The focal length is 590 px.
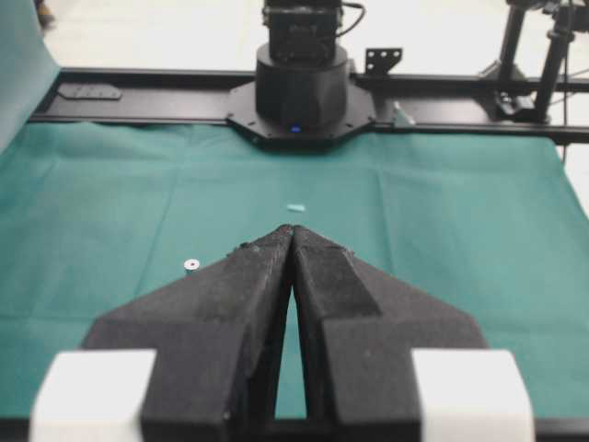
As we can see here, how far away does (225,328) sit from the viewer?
2.43 inches

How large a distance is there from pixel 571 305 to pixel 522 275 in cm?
4.9

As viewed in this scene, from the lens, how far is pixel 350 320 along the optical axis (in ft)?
0.208

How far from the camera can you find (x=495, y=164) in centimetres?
70.5

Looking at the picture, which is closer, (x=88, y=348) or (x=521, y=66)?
(x=88, y=348)

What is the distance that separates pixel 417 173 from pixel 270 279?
2.028 feet

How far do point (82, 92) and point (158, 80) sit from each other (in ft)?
0.362

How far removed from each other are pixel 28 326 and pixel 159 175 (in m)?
0.243

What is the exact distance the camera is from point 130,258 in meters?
0.551

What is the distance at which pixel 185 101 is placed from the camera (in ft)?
2.711

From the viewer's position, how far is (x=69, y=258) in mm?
547

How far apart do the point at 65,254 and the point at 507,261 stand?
421mm

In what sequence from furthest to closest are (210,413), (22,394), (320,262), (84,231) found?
(84,231) → (22,394) → (320,262) → (210,413)

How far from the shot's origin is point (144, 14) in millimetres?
3139

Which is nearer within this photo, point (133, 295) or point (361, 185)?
point (133, 295)

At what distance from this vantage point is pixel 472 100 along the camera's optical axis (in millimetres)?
858

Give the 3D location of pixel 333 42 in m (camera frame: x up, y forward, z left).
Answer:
(0.214, 0.719, -0.061)

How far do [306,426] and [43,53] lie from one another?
0.865m

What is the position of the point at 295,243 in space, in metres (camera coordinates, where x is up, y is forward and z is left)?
(-0.005, 0.113, -0.002)

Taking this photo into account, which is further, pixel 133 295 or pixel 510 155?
pixel 510 155

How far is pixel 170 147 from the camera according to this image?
711 millimetres

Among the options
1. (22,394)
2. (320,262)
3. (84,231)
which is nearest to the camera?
(320,262)

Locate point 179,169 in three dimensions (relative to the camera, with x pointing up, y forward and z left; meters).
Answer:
(0.055, 0.675, 0.121)
